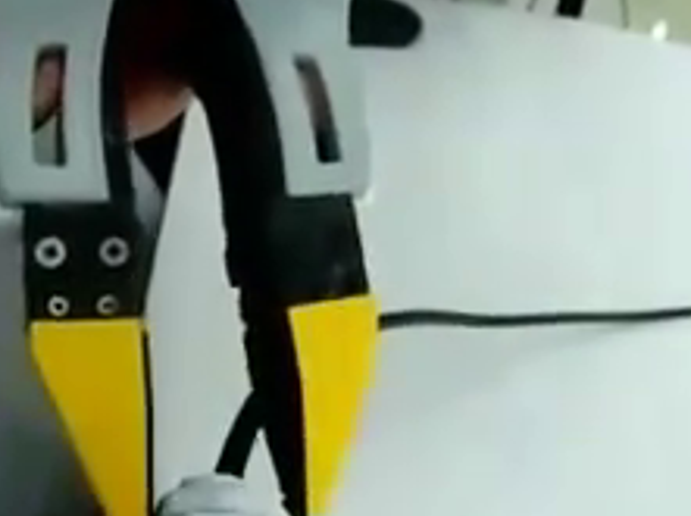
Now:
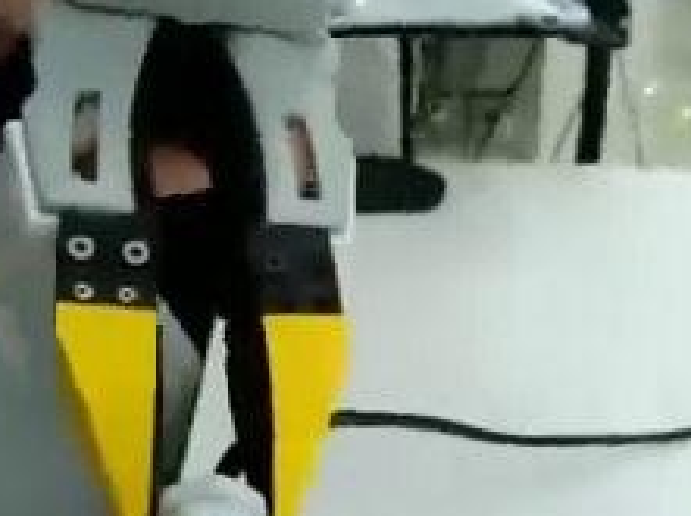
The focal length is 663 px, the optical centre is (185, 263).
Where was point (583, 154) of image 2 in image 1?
[564, 5]
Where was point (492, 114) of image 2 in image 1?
out of view
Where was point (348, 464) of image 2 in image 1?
hidden
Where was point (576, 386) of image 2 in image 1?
[542, 252]
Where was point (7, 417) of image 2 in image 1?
out of view
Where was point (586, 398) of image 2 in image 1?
[550, 267]
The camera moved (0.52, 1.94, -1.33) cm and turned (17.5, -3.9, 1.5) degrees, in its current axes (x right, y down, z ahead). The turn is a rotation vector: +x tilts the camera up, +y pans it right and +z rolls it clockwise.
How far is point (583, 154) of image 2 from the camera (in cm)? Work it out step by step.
Same point in image 1: (564, 5)
Lens distortion: too large to triangulate
Estimated depth ≈ 70.0 cm
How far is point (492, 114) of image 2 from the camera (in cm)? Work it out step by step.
Same point in image 1: out of view, so can't triangulate
Estimated depth ≈ 226.7 cm
